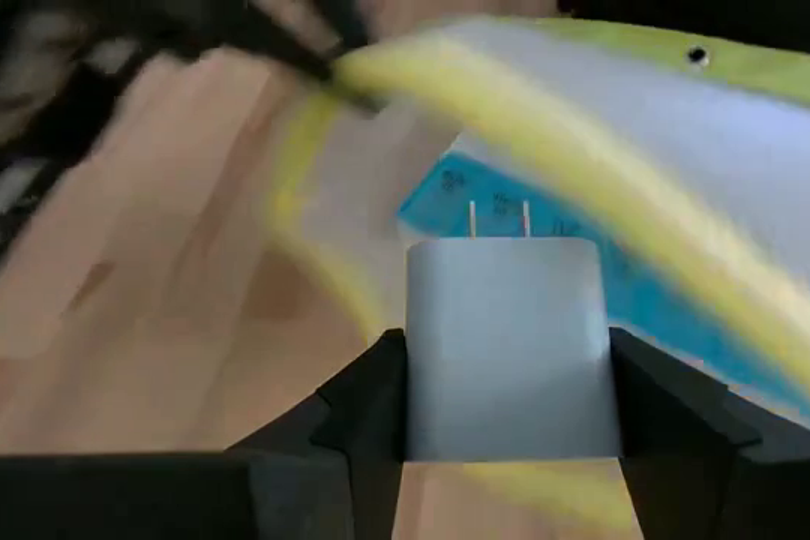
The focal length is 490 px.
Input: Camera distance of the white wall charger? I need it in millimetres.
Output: about 83 millimeters
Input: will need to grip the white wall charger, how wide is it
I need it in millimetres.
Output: about 36 millimeters
